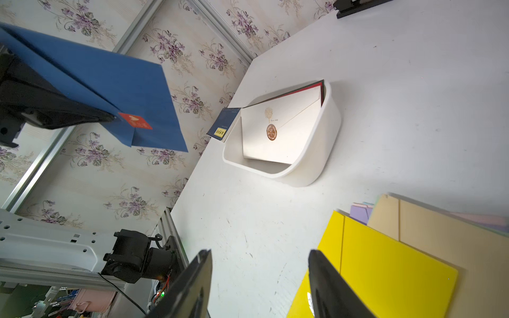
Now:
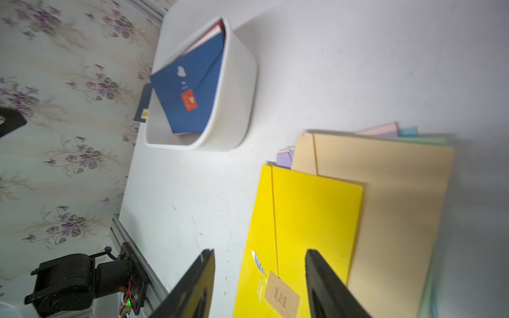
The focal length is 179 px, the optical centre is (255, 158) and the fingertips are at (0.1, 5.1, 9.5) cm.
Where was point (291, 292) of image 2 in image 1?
out of view
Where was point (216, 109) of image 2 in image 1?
[305, 152]
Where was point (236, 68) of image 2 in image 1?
[326, 121]
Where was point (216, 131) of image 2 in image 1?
[297, 169]
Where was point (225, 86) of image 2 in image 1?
[315, 134]
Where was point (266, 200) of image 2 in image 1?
[333, 247]
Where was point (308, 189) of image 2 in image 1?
[386, 252]
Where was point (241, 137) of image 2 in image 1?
[313, 178]
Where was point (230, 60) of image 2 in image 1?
[324, 114]
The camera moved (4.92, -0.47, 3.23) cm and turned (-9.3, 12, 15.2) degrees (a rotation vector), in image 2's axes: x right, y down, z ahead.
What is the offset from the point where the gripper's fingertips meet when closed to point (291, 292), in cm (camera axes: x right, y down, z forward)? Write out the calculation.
Match in image 1: out of view, so can't triangulate
Depth by eye ~ 16.7 cm
Right of the camera ~ 3.3 cm
Down from the camera ~ 11.8 cm
Offset = (right, down, depth) - fingertips = (3.3, 11.8, 16.7) - (0.1, 5.1, 9.5) = (3.2, 6.7, 7.2) cm
Between the fingers? no
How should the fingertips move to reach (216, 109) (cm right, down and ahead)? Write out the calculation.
Match in image 1: (305, 152)
Lens distortion: small
With the camera's turn undone = (305, 152) rotated by (9.3, -12, -15.2) degrees = (260, 115)
Parallax in x = 260 - 216 = 44 px
Pixels from centre = 260 - 255 = 5 px
Depth = (focal length * move right - pixels from centre * move ahead) / parallax = (179 * 4.92 - 5 * 3.23) / 44 = (880.68 - 16.15) / 44 = 864.53 / 44 = 19.6 cm
Right of the camera ~ -4.3 cm
Down from the camera ~ -5.0 cm
Offset = (right, down, depth) - fingertips = (-4.3, -5.0, 19.6) - (0.1, 5.1, 9.5) = (-4.4, -10.1, 10.1) cm
Between the fingers? no
